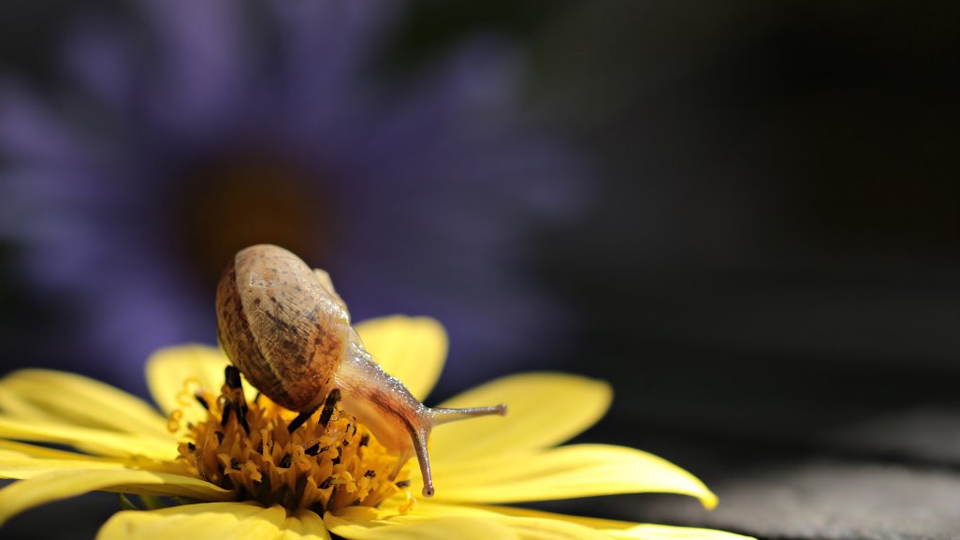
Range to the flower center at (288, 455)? 10.6 cm
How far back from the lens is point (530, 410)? 12.7 cm
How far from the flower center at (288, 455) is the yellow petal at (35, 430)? 1.9 cm
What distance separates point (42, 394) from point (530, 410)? 3.8 cm
